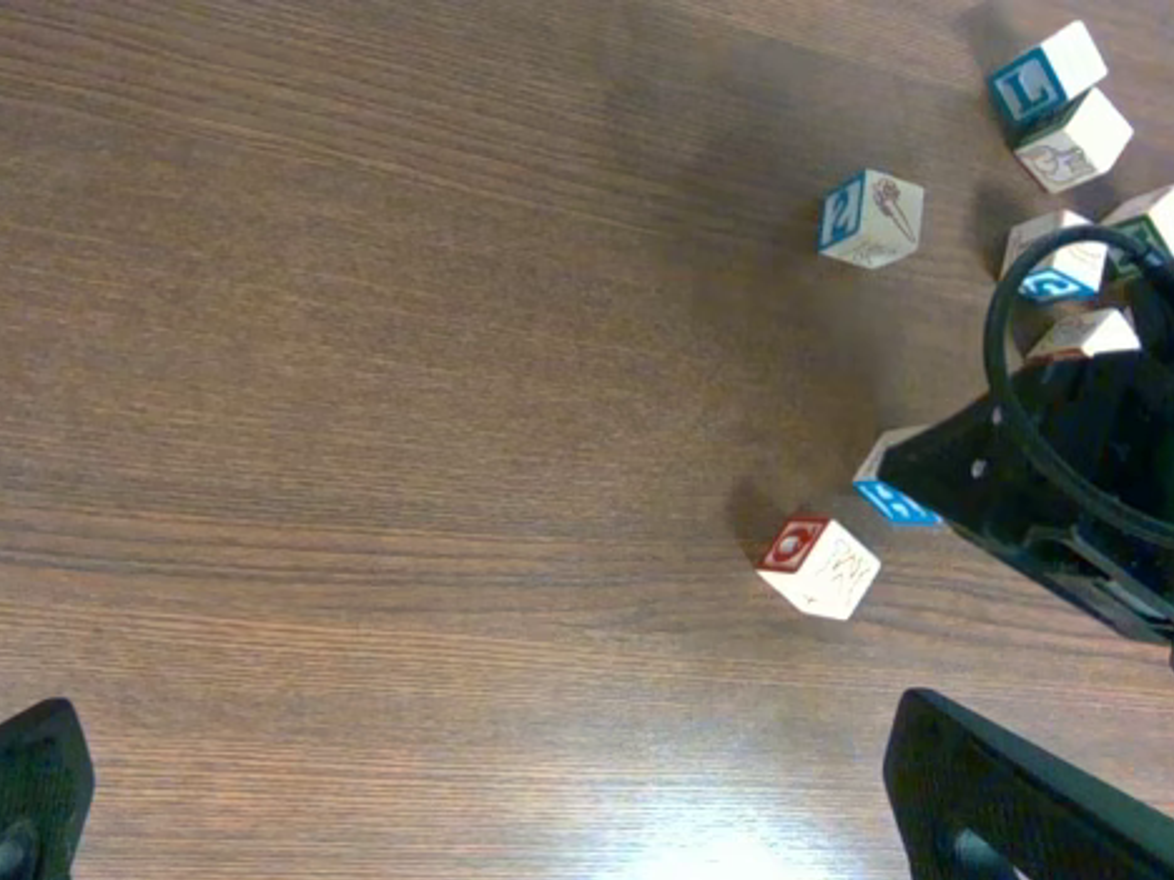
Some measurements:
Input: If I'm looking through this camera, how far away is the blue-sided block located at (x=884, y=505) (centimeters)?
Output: The depth is 36.4 centimeters.
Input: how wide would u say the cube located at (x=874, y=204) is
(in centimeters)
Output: I'd put it at 4.1 centimeters.
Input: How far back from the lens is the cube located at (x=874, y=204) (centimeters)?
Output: Approximately 34.8 centimeters.
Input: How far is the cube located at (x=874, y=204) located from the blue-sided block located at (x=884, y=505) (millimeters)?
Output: Somewhere around 132 millimeters.
